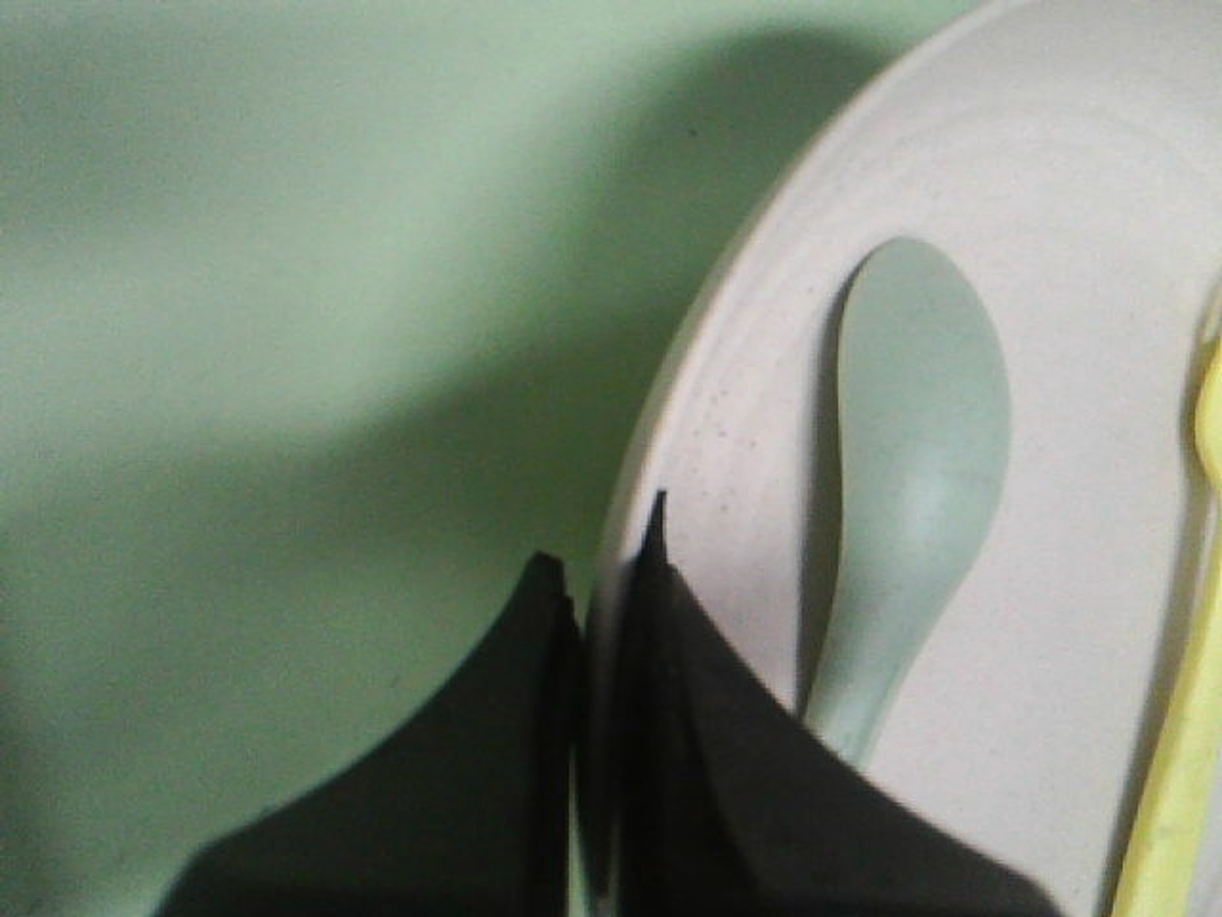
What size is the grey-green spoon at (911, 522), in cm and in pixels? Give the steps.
Real span ≈ 7.9 cm
Edges: (898, 682), (936, 248)
Span in pixels = √((936 - 898)² + (682 - 248)²) = 436 px
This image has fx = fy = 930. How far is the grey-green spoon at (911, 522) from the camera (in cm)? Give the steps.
Depth = focal length × real span / span in pixels = 930 × 7.9 / 436 = 16.9 cm
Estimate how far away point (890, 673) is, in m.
0.171
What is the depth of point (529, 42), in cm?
18.3
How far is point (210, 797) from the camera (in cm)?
14.2
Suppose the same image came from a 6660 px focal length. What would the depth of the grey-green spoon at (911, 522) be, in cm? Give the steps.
Depth = focal length × real span / span in pixels = 6660 × 7.9 / 436 = 120.7 cm
